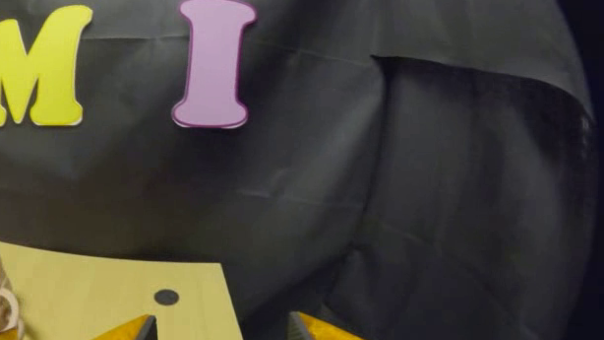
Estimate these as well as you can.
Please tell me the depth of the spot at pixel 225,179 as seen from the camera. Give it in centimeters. approximately 75.0 cm
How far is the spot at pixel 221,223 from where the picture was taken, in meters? approximately 0.774 m
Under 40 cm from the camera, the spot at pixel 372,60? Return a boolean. false
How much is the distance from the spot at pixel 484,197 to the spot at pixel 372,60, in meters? approximately 0.477 m
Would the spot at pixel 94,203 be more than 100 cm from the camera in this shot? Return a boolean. false
